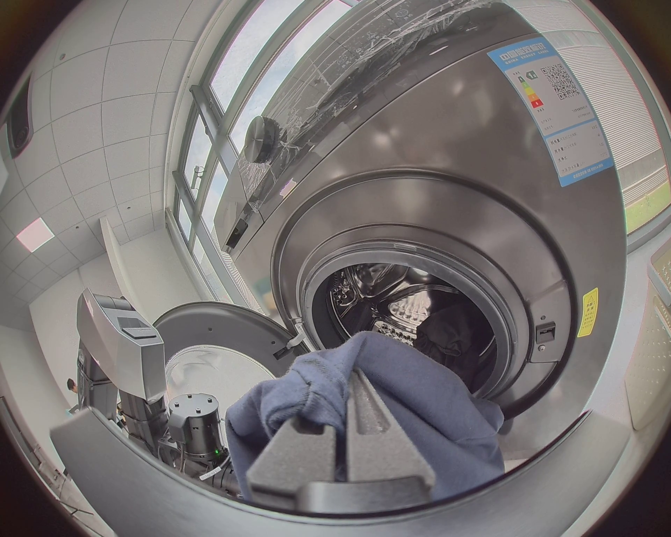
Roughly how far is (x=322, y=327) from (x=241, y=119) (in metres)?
1.761

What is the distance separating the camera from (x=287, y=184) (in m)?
0.199

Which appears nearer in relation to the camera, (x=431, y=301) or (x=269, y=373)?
(x=269, y=373)

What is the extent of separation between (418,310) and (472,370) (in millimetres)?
289

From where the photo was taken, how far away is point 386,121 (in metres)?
0.117

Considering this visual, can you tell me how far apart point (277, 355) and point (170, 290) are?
3.620 meters

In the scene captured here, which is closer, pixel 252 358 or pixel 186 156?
pixel 252 358

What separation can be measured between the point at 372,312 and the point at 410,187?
516 mm

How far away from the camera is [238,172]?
24.7 cm

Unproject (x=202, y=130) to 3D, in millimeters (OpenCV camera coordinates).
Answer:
(-1464, -1505, 1392)

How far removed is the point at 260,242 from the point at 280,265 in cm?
5.1

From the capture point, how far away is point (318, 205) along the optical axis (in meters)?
0.198

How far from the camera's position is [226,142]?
4.219 ft

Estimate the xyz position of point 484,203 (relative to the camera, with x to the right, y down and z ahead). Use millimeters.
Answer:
(114, -50, 111)

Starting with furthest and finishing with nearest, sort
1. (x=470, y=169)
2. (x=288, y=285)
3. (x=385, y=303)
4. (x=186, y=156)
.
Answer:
1. (x=186, y=156)
2. (x=385, y=303)
3. (x=288, y=285)
4. (x=470, y=169)

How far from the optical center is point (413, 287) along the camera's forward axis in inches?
19.33

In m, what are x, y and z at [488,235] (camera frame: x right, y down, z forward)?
(0.125, -0.027, 0.121)

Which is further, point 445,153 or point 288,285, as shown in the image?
point 288,285

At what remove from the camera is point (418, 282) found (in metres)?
0.473

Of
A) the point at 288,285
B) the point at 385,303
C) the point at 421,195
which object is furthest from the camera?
the point at 385,303

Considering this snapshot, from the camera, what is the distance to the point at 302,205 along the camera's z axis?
206mm

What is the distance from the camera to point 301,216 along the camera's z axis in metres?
0.218

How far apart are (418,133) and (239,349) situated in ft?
1.355
